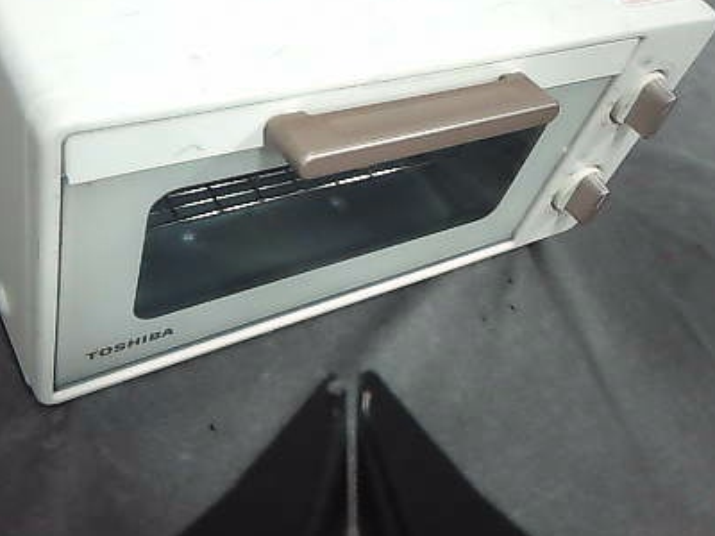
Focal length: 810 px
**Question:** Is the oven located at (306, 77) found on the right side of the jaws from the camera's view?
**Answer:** no

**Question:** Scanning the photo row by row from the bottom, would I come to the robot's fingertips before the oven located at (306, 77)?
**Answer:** Yes.

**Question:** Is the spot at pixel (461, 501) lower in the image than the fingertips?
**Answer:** Yes.

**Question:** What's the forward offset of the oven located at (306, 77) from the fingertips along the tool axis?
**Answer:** Around 19 centimeters to go.

